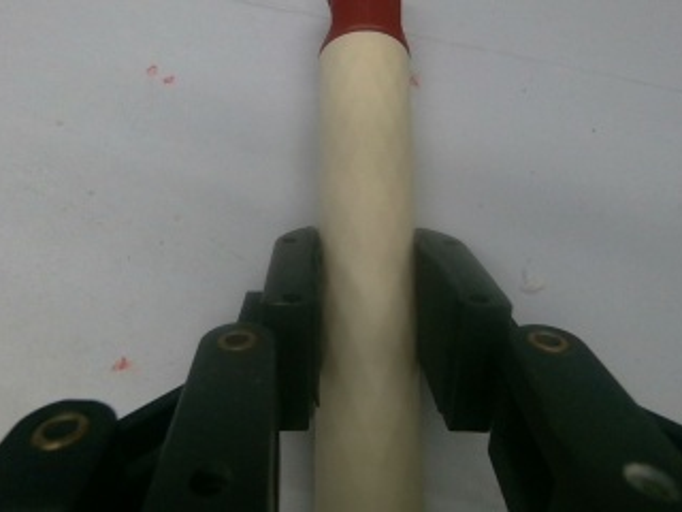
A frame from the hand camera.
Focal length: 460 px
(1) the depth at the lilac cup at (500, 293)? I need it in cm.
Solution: not in this picture
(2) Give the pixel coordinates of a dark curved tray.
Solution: not found
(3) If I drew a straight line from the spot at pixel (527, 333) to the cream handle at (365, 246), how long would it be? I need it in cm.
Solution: 3.3 centimeters
